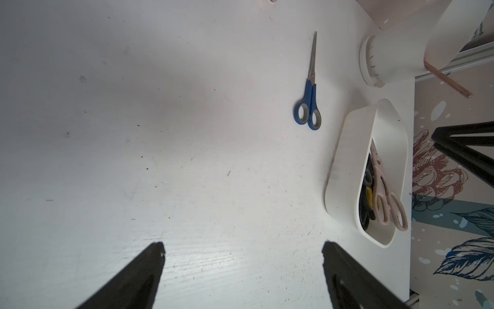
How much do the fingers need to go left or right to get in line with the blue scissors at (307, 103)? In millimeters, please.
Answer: Probably 110 mm to the right.
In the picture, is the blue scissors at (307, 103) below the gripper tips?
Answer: No.
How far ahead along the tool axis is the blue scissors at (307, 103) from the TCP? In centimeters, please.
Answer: Approximately 24 cm.
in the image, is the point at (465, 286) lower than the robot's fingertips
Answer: Yes.
